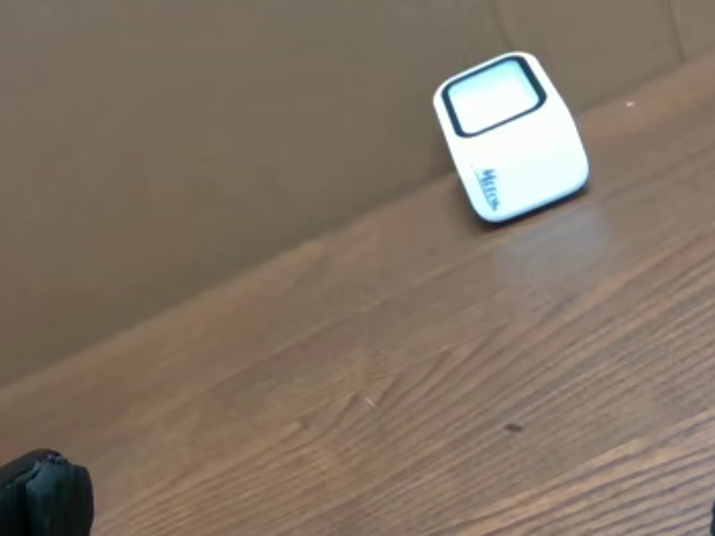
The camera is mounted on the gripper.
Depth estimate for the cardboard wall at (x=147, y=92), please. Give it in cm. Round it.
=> 60 cm
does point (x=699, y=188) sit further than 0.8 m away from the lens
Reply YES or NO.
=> NO
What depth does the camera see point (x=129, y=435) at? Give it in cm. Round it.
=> 50 cm
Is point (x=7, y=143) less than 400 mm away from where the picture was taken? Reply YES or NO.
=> NO
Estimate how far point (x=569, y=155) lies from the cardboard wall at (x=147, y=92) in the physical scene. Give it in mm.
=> 370 mm
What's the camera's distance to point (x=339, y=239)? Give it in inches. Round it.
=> 24 in
